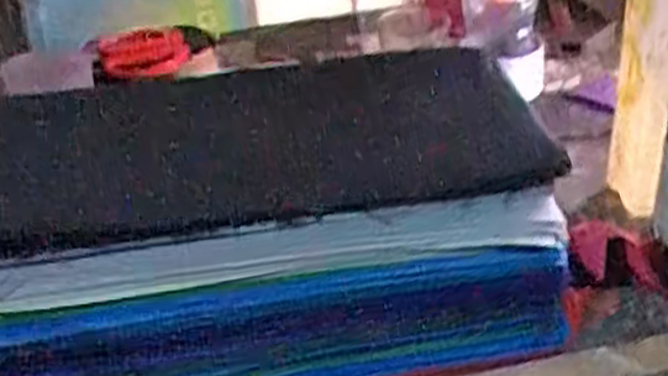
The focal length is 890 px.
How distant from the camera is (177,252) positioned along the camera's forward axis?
0.471 m

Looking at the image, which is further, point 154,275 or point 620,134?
point 620,134

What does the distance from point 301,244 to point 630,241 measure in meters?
0.260

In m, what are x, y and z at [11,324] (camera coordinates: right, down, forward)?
(-0.168, 0.071, 0.466)

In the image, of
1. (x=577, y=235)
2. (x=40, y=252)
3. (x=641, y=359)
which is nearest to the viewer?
(x=40, y=252)

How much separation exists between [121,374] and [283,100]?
18.8cm

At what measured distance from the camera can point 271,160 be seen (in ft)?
2.070

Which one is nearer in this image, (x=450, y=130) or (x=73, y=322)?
(x=73, y=322)

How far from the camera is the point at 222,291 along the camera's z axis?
47.3cm

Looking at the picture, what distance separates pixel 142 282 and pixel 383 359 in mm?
146

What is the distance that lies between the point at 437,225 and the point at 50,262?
20.4 cm

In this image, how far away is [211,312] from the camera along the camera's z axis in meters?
0.480

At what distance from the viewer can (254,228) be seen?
47.8cm

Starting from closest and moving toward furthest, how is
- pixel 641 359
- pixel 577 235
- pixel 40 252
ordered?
pixel 40 252
pixel 641 359
pixel 577 235

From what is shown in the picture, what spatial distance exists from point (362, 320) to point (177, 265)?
10.9cm

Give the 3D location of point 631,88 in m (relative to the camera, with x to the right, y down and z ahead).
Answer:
(0.223, -0.074, 0.663)

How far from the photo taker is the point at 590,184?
0.727m

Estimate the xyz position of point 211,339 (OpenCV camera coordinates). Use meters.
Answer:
(-0.067, 0.084, 0.490)

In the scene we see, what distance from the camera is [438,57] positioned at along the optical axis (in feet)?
1.997

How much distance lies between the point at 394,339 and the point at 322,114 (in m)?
0.156

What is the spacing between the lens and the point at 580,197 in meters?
0.720

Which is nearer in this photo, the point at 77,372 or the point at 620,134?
the point at 77,372

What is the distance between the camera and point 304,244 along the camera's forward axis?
18.76 inches
